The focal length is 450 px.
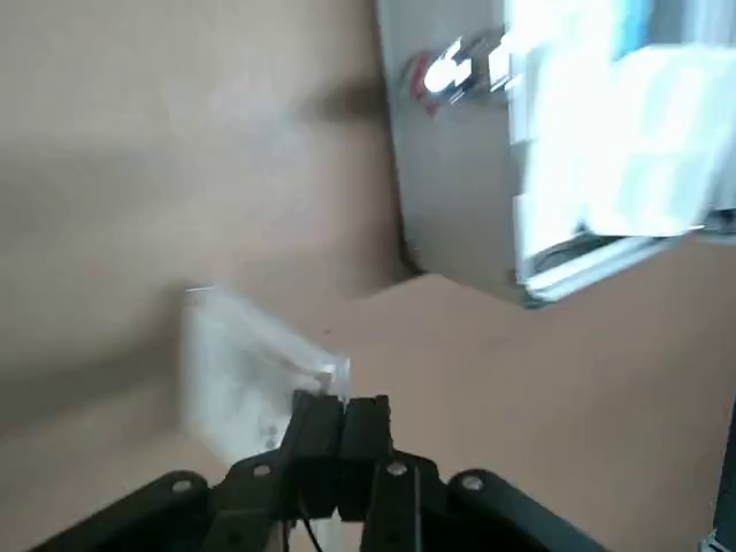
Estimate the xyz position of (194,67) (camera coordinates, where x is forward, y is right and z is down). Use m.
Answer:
(0.222, -0.089, -0.108)

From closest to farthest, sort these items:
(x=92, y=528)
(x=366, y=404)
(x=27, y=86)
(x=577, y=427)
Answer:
(x=92, y=528)
(x=366, y=404)
(x=27, y=86)
(x=577, y=427)

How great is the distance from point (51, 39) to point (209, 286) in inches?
5.25

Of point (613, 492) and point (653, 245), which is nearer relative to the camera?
point (653, 245)

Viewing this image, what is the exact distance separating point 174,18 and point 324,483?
8.71 inches

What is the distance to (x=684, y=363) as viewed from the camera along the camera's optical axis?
595 mm

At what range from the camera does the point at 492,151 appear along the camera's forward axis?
22.2 centimetres

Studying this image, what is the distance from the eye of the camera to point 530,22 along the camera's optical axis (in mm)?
202

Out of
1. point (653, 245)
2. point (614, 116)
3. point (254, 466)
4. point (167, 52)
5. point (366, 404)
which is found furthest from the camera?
point (653, 245)

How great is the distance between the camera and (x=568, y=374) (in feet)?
1.50

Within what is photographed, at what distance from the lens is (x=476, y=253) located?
10.05 inches

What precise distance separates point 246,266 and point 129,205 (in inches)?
2.71

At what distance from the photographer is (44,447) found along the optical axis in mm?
231

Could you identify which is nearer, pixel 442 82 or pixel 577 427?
pixel 442 82

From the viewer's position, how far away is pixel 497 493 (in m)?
0.09

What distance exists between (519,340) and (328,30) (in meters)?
0.29

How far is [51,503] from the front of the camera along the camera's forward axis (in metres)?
0.24

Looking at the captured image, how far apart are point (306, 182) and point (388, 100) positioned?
0.07 meters

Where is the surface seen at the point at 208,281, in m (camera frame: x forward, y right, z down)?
(0.252, -0.093, 0.000)

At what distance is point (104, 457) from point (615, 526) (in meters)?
0.65

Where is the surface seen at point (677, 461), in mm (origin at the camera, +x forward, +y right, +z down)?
(669, 465, 275)

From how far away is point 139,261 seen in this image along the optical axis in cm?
23.2

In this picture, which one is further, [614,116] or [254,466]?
[614,116]
